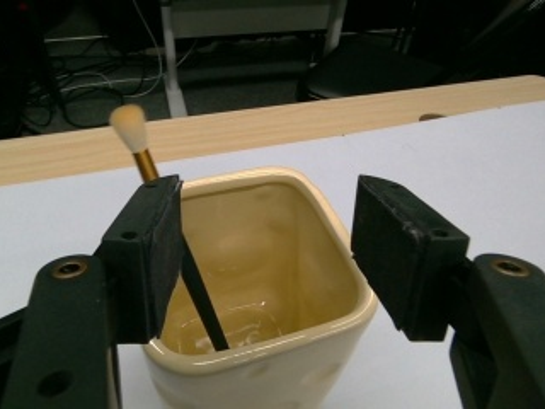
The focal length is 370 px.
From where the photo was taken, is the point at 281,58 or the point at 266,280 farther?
the point at 281,58

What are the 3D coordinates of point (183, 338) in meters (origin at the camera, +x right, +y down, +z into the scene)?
(-0.053, 0.078, 0.213)

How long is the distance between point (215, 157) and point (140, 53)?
181.1 cm

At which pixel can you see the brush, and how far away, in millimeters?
[140,142], 138 millimeters

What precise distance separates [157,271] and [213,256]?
0.114 m

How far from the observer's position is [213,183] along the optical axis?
0.159 meters

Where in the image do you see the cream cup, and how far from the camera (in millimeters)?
(268,282), 220 millimeters

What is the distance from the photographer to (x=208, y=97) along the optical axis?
67.39 inches

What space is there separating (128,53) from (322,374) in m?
2.049

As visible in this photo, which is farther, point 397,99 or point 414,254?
point 397,99

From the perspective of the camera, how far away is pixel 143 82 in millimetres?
1757

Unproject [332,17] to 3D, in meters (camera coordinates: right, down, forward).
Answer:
(0.266, -0.831, 1.664)

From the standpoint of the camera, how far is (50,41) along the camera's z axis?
1716 millimetres

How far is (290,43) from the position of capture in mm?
2227

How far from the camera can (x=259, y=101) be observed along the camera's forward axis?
172.9 centimetres

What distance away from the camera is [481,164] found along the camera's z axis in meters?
0.373

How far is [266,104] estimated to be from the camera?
171.4cm

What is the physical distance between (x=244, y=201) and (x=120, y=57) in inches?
78.98
